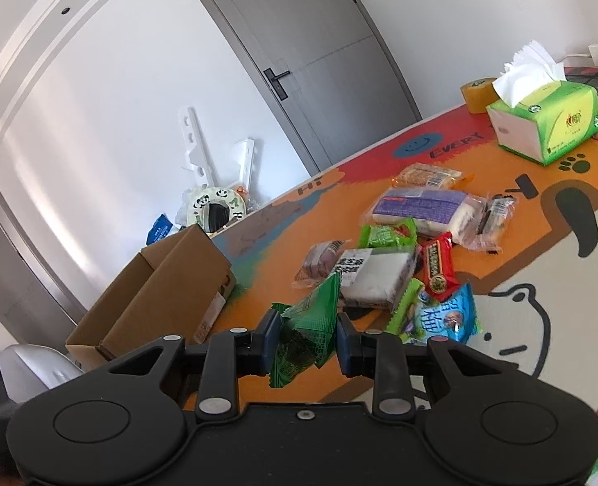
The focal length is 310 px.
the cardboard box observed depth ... 0.30 m
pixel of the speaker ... not in frame
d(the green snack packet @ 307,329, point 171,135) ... 2.07 m
